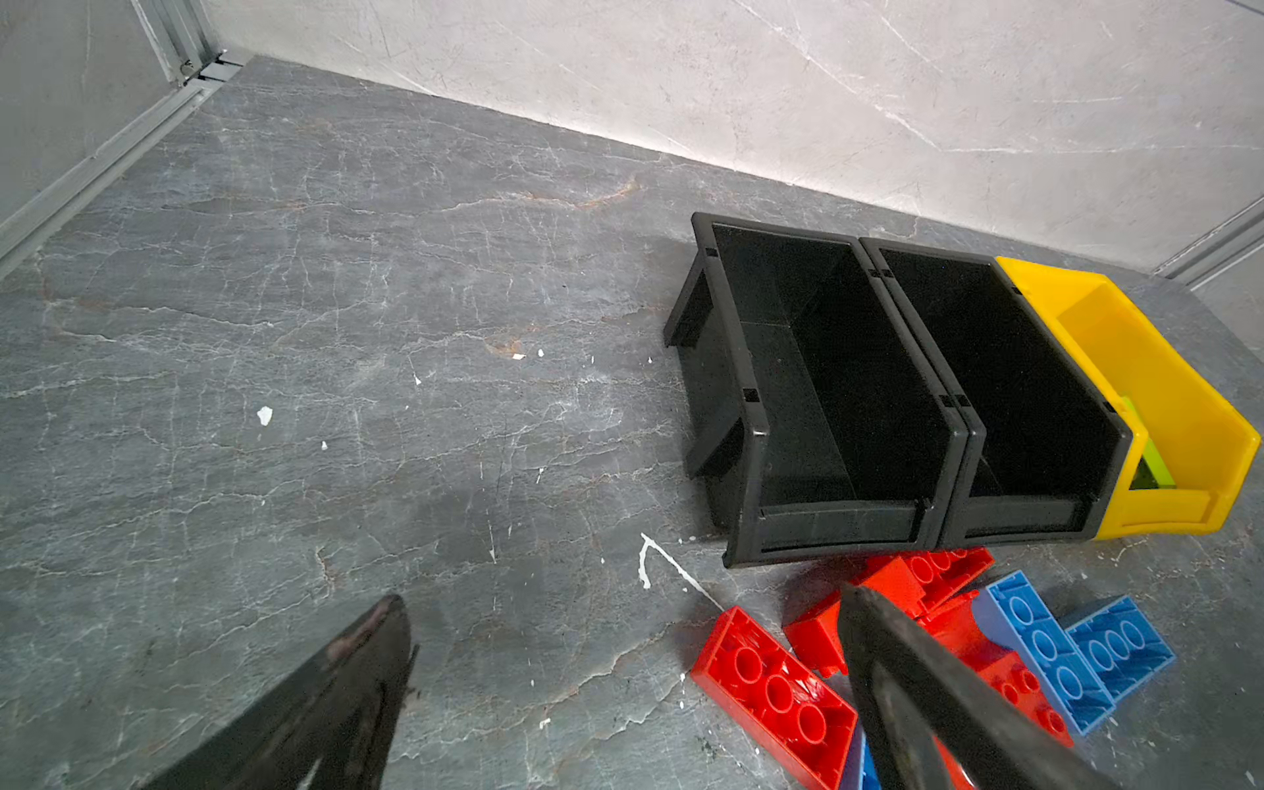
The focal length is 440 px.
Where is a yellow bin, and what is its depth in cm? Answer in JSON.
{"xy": [1095, 319], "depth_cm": 35.7}
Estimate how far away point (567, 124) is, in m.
0.468
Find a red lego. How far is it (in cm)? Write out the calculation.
Position in the image: (748, 673)
Edge pixels: (750, 734), (807, 669)
Size in the image = √((807 − 750)² + (734 − 669)²) = 86 px
Real size ≈ 3.6 cm
Distance from the camera = focal length × real size / size in the image = 440 × 3.6 / 86 = 18.4 cm
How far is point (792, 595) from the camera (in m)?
0.237
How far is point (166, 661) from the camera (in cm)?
16.8
